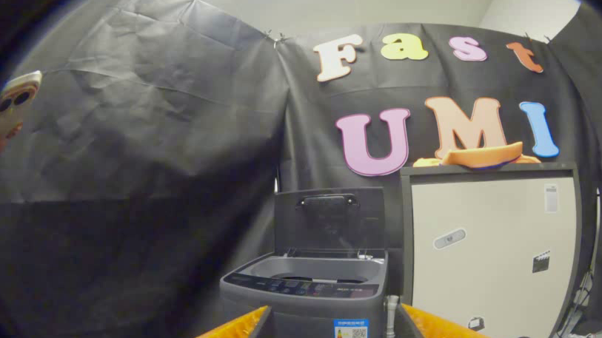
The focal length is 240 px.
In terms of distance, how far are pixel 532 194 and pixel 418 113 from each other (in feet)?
2.18

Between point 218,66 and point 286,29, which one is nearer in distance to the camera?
point 218,66

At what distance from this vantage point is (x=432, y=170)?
34.6 cm

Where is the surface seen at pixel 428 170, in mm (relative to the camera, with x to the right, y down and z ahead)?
(200, -3, 348)

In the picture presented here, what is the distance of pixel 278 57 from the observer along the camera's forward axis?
3.745ft

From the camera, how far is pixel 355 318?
1.134 ft

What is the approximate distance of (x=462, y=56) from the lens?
0.83 metres

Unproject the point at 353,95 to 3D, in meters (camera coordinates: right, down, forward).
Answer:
(0.213, -0.376, 0.996)

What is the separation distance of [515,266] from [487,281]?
0.207 feet

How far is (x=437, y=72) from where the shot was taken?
0.86 meters

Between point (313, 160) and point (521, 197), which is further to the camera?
point (313, 160)

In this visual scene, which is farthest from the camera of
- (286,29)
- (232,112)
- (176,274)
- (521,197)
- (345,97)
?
(286,29)

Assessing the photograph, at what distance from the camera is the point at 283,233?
0.73 meters

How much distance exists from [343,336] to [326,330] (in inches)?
1.44

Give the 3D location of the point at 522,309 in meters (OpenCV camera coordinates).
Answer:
(0.399, 0.275, 0.222)

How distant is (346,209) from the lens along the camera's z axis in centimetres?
67.6

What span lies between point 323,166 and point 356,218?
39.7 centimetres

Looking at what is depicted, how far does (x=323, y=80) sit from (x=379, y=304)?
3.366 ft

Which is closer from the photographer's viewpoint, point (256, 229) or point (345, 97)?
point (256, 229)

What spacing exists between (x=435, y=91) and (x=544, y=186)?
0.72 m

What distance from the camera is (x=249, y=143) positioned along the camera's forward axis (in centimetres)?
83.3

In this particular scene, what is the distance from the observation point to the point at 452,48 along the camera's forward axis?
853mm

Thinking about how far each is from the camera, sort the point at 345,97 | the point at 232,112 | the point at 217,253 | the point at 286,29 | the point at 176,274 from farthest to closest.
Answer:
the point at 286,29 → the point at 345,97 → the point at 232,112 → the point at 217,253 → the point at 176,274
